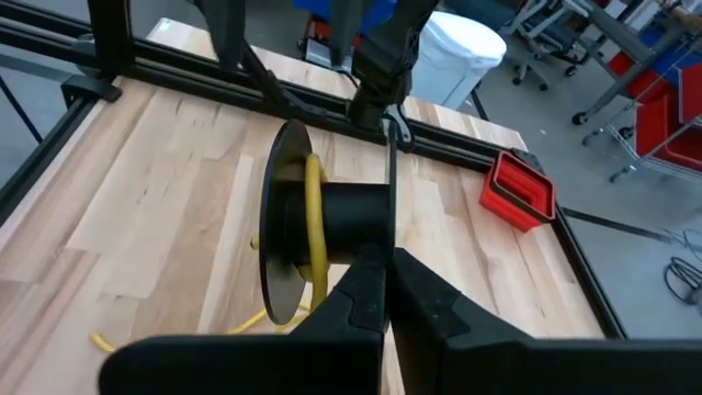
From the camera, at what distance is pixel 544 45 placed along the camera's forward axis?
3.15 metres

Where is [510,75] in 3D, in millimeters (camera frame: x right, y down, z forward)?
(1470, -1155, 3284)

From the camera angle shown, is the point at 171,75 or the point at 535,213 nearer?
the point at 171,75

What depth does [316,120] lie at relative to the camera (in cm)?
55.8

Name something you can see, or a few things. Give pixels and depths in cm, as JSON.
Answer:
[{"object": "small black spool", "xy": [328, 214], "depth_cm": 11.5}]

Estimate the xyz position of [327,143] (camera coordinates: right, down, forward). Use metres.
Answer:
(-0.039, -0.088, 0.553)

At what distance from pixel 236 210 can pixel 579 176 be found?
273.3 centimetres

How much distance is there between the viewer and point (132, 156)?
41.4 centimetres

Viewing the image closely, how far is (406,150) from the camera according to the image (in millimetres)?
606

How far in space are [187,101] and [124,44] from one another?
9.9 cm

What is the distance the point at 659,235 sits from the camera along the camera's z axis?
93.43 inches

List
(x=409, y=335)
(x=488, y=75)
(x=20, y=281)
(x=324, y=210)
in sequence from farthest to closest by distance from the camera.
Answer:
(x=488, y=75) → (x=20, y=281) → (x=324, y=210) → (x=409, y=335)

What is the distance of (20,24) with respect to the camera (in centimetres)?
46.7

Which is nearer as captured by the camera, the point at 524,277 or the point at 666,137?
the point at 524,277

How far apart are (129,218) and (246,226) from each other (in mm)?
117

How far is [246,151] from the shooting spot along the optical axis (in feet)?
1.58

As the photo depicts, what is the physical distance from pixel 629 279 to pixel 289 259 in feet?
7.98

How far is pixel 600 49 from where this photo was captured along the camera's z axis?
3.37 metres
